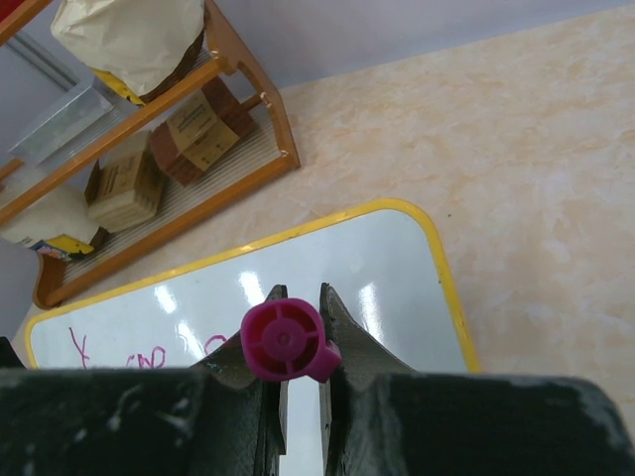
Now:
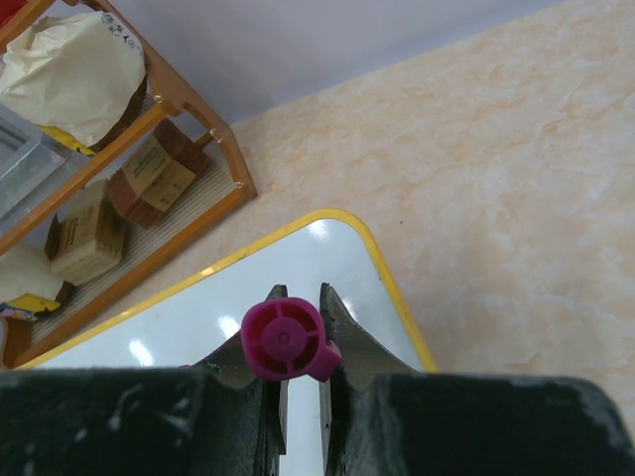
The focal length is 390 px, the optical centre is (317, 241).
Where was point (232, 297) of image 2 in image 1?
[278, 274]
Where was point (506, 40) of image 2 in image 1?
[594, 31]
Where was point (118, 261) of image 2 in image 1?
[153, 214]
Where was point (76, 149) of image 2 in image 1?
[127, 97]
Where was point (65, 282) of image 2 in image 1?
[101, 227]
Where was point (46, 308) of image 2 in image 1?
[80, 251]
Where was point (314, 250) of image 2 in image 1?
[372, 238]
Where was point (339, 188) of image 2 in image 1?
[387, 171]
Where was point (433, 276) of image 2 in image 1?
[476, 276]
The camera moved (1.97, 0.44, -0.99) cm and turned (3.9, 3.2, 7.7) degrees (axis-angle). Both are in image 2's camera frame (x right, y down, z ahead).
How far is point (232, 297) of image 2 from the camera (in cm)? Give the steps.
Match in image 1: (278, 274)
Lens distortion: small
Corrected for the turn = (278, 274) rotated by (-3.9, -3.2, -7.7) degrees = (262, 308)
Disparity in x = 262 - 232 = 30 px
Pixels from centre = 262 - 317 = -55 px
Depth = (focal length · move right - pixels from centre · move ahead) / disparity = (390 · 1.97 - (-55) · (-0.99)) / 30 = (768.3 - 54.45) / 30 = 713.85 / 30 = 23.8 cm
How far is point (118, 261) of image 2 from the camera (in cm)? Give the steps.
Match in image 1: (153, 214)
Lens distortion: small
Corrected for the turn = (153, 214) rotated by (-3.9, -3.2, -7.7) degrees = (126, 264)
Disparity in x = 126 - 118 = 8 px, too small to triangulate
Depth by eye ≈ 59.2 cm
